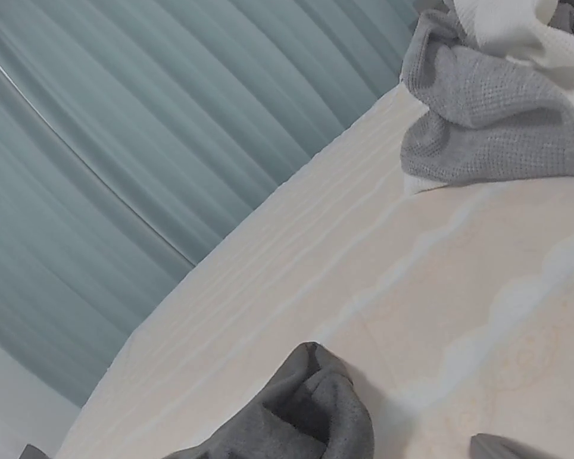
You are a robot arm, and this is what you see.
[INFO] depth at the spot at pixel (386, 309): 15 centimetres.
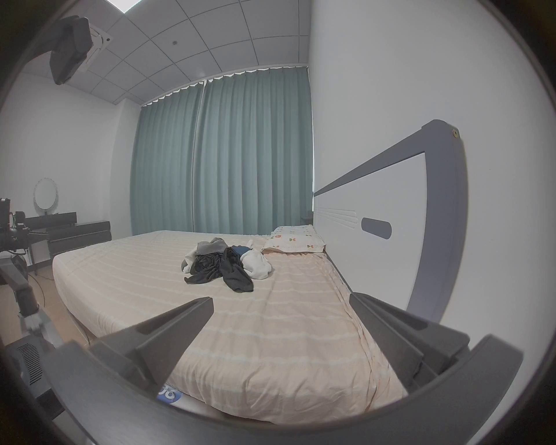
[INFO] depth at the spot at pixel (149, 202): 214 centimetres.
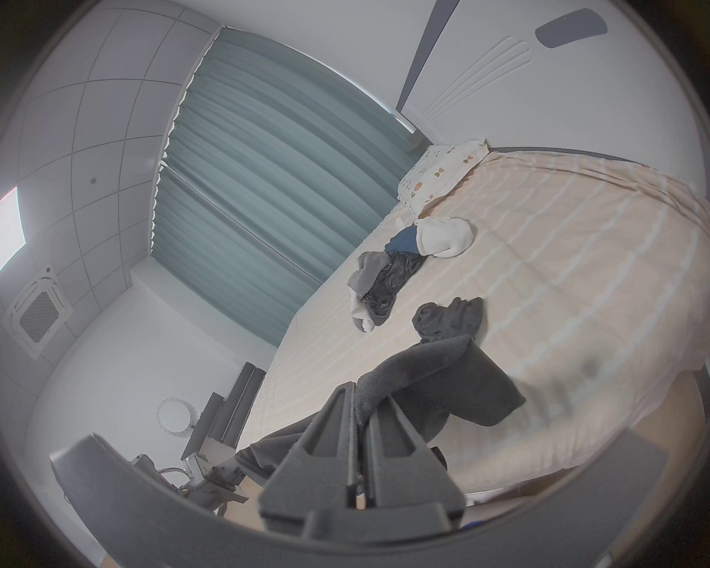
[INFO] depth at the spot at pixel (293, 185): 160 centimetres.
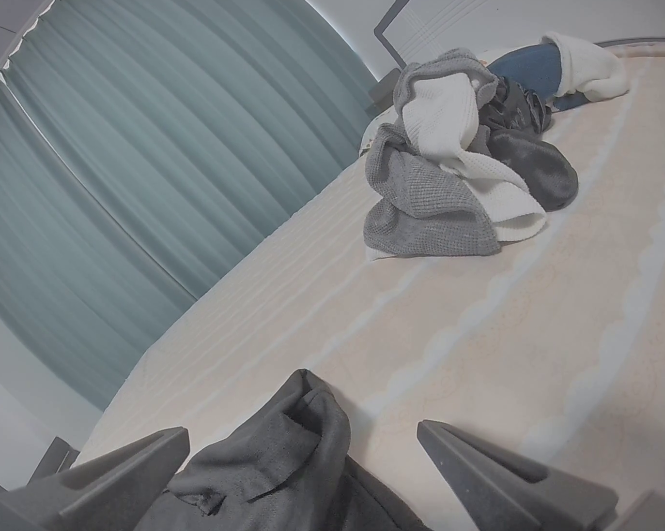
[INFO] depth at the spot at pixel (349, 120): 138 centimetres.
